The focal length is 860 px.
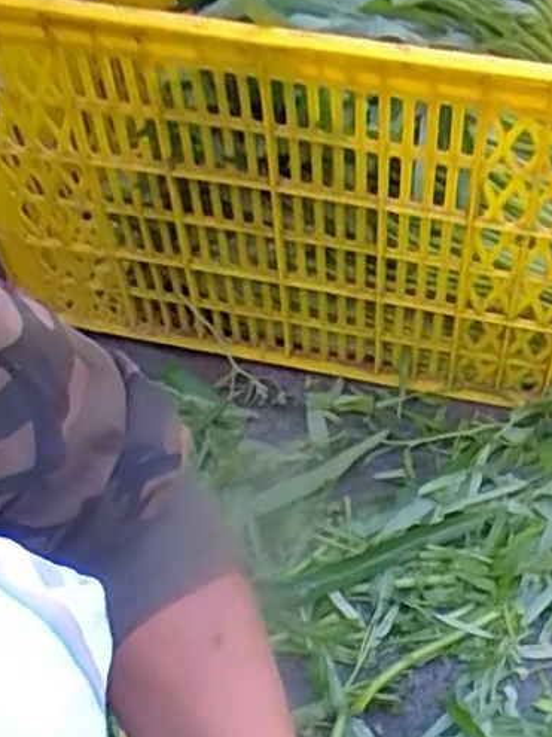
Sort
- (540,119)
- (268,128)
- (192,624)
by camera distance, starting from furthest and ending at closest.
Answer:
(268,128) → (540,119) → (192,624)

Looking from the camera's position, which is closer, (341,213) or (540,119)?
(540,119)

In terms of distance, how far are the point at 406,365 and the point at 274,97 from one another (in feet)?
0.848

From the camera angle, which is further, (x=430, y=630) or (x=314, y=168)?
(x=314, y=168)

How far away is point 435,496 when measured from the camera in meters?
0.684

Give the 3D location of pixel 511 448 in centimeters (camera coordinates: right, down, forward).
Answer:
(20.4, 7.0, 72.9)

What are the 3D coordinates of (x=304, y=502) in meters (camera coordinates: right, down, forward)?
(0.024, 0.113, 0.710)

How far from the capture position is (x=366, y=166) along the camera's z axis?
2.190ft

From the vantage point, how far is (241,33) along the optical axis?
0.622 m

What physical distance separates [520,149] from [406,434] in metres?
0.258

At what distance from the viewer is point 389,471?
730 mm

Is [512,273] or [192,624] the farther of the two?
[512,273]

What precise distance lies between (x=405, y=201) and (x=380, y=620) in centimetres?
31.5

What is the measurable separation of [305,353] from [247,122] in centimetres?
22.0

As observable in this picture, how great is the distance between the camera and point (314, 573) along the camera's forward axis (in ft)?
2.147

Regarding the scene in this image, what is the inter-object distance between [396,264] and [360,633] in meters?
0.299

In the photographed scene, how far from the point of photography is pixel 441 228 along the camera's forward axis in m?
0.684

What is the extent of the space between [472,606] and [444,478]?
4.79 inches

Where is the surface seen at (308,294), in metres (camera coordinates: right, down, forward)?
(0.031, -0.060, 0.772)

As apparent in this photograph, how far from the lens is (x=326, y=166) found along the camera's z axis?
676mm

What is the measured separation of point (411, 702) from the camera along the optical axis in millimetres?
574

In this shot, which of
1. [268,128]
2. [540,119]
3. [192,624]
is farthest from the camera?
[268,128]

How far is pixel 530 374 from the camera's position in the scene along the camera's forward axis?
0.747m
